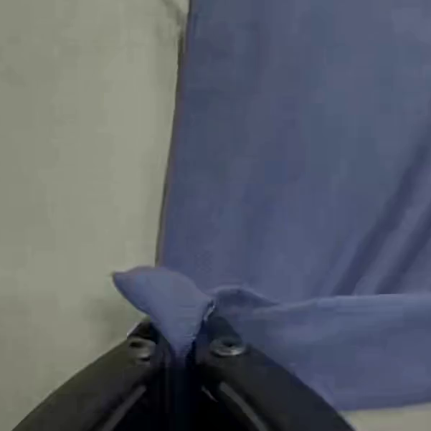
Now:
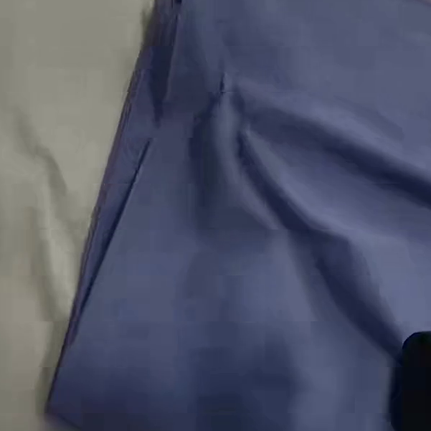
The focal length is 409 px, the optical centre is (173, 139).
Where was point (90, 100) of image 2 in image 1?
out of view
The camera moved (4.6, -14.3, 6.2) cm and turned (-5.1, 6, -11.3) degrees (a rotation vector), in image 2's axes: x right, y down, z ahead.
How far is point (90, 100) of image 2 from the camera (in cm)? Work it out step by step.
Match in image 1: out of view, so can't triangulate
Estimated depth ≈ 17.9 cm
